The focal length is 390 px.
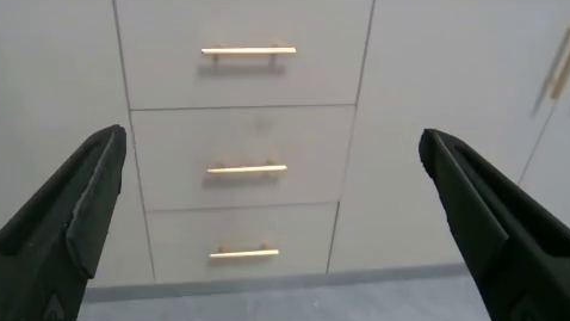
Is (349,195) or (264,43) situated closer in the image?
(264,43)

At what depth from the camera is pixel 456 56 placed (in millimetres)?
754

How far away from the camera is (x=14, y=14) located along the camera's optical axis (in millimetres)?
545

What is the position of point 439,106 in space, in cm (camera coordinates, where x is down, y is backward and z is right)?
(-10.9, -81.3, 30.7)

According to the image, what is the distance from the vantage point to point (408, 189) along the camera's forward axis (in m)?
0.927

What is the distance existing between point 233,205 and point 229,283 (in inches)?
10.72

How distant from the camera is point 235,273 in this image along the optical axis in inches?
38.18

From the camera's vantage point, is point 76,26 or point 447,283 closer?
point 76,26

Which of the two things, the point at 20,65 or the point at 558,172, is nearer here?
the point at 20,65

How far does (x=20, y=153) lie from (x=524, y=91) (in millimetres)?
990

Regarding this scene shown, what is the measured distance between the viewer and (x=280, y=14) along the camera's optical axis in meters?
0.636

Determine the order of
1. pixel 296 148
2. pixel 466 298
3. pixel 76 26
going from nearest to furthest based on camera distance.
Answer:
pixel 76 26 < pixel 296 148 < pixel 466 298

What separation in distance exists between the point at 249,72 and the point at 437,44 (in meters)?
0.345

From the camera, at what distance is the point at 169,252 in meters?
0.881

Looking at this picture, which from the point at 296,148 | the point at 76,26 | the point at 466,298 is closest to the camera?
the point at 76,26

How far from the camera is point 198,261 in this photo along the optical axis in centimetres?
91.7

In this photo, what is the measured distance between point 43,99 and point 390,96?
24.91 inches

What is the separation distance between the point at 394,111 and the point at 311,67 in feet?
0.669

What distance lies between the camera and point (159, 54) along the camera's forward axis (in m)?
0.626

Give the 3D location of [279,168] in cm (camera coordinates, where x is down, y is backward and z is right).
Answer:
(1.6, -79.8, -1.3)

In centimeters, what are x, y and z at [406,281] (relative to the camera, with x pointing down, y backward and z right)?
(32.4, -109.6, 32.2)

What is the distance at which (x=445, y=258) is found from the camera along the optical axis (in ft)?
3.644

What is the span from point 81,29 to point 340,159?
0.544 meters
